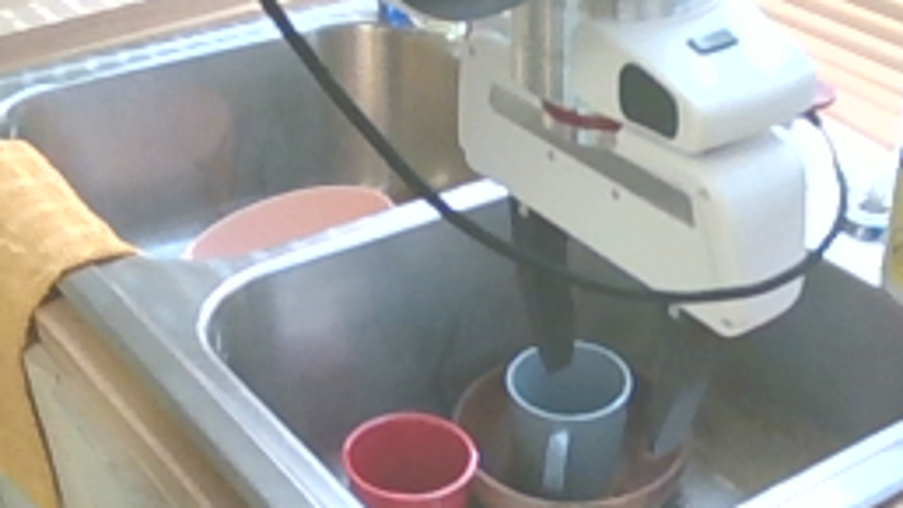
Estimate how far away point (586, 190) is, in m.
0.59
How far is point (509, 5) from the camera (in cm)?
45.7
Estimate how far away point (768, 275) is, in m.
0.53
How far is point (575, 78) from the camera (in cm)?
52.9
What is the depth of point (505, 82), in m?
0.62
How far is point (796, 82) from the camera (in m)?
0.51
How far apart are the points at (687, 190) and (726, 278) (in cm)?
3.9
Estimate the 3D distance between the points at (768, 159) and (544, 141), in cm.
12.4
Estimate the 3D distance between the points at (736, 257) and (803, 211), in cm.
3.4
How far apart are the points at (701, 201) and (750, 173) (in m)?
0.02
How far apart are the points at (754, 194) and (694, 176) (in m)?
0.02
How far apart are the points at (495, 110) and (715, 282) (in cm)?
15.2
